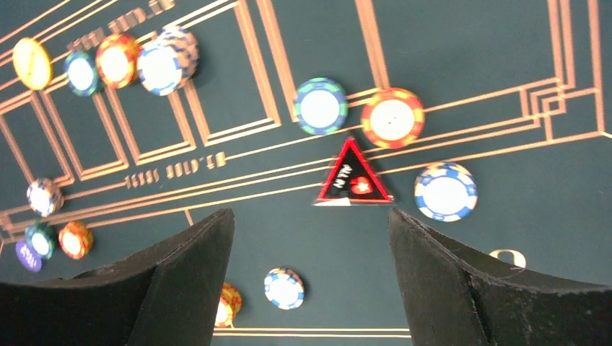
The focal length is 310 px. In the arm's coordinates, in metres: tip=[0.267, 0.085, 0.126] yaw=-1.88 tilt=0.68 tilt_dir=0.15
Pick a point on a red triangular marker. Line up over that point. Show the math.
Red triangular marker: pixel (353, 187)
Where the gripper would land: (354, 182)
Offset right in the picture ≈ -0.001 m
Offset up in the picture ≈ -0.004 m
Picture right, in the arm's axes = (cos(yaw), sin(yaw)) = (cos(-1.88), sin(-1.88)) = (-0.304, -0.953)
Picture up, in the arm's axes = (-sin(yaw), cos(yaw)) = (0.953, -0.304)
Move = offset right · picture right + offset up · picture up = -0.001 · (-0.304, -0.953) + (-0.004) · (0.953, -0.304) = (-0.004, 0.002) m
Goal = tip + move = (0.267, 0.085) + (-0.004, 0.002) = (0.263, 0.087) m
Distance to move = √((-0.004)² + 0.002²) = 0.004 m
Lined up to begin with (within 0.02 m)? 0.004 < 0.02, so yes
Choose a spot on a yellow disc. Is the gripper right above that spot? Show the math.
Yellow disc: pixel (30, 57)
Where the gripper would land: (354, 182)
Offset right in the picture ≈ -0.337 m
Offset up in the picture ≈ 0.110 m
Picture right, in the arm's axes = (cos(yaw), sin(yaw)) = (cos(-1.88), sin(-1.88)) = (-0.304, -0.953)
Picture up, in the arm's axes = (-sin(yaw), cos(yaw)) = (0.953, -0.304)
Move = offset right · picture right + offset up · picture up = -0.337 · (-0.304, -0.953) + 0.110 · (0.953, -0.304) = (0.207, 0.288) m
Goal = tip + move = (0.267, 0.085) + (0.207, 0.288) = (0.474, 0.373) m
Distance to move = √(0.207² + 0.288²) = 0.355 m
Lined up (within 0.02 m)? 0.355 ≥ 0.02, so no
